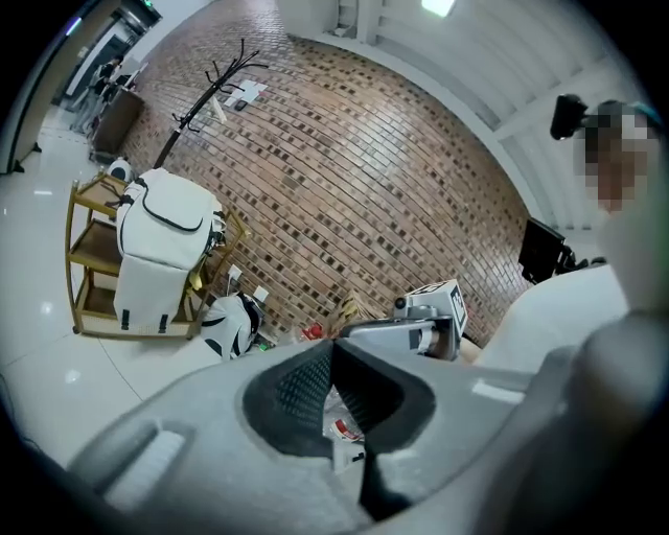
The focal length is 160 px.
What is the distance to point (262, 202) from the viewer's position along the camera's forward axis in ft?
3.058

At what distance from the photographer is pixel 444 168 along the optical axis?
0.886 m

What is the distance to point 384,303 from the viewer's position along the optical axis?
40.29 inches

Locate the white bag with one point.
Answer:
[157, 246]

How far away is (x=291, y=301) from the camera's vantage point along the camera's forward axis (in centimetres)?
103.1

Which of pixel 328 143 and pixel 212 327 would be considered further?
pixel 328 143

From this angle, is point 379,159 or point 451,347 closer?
point 451,347

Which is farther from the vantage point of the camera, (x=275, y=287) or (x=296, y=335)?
(x=275, y=287)

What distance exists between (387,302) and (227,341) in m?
1.020

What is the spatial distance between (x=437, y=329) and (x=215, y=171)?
1446mm

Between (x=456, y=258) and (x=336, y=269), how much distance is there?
87.7cm

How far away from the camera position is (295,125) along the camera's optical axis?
0.850 metres

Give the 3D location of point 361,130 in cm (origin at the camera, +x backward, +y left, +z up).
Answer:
(-85.6, -17.8, 90.5)

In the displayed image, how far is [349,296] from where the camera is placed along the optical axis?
92.9cm

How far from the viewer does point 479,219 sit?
0.936 m

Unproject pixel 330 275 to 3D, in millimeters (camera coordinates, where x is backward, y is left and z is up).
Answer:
(-1000, 23, -64)

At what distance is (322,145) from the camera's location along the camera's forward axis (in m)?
0.876

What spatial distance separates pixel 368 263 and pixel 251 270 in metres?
0.780
